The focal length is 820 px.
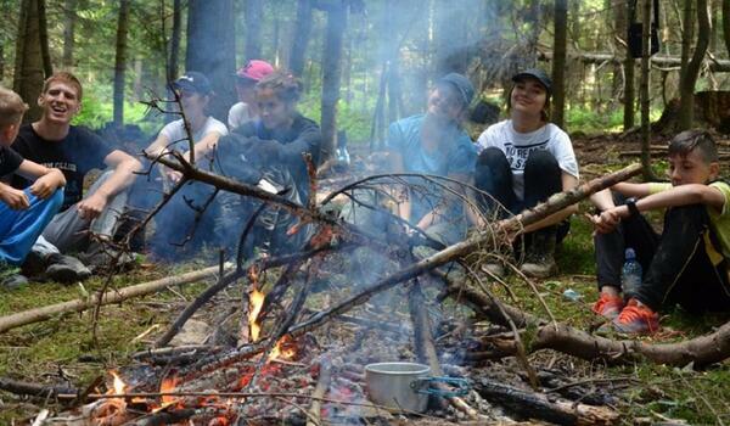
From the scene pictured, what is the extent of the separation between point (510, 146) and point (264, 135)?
178 centimetres

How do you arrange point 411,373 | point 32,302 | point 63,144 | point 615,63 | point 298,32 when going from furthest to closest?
1. point 615,63
2. point 298,32
3. point 63,144
4. point 32,302
5. point 411,373

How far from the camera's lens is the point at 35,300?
15.2ft

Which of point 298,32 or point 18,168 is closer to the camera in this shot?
point 18,168

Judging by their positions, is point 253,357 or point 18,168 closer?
point 253,357

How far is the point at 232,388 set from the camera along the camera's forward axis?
2.86 m

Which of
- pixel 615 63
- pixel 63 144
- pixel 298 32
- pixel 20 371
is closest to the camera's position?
pixel 20 371

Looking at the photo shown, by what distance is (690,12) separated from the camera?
7.76 metres

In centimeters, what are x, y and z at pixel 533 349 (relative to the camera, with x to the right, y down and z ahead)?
(67, 55, 328)

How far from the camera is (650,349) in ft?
11.3

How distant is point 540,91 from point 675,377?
2.64 m

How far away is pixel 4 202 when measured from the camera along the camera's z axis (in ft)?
17.0

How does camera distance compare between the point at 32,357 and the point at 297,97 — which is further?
the point at 297,97

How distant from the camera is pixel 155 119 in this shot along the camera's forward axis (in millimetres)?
13555

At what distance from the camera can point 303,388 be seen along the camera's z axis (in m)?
2.94

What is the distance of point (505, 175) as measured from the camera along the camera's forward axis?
18.2 ft

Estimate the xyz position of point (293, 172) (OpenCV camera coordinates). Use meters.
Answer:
(-0.50, -0.29, 5.79)

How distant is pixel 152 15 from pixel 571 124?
8923 millimetres

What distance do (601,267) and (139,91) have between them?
31.1 m

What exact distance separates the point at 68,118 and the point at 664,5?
15.2m

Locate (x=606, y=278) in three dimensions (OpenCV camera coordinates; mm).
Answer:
(1321, 356, 4500)

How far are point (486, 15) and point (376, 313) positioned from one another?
8437mm

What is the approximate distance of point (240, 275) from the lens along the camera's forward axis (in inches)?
129
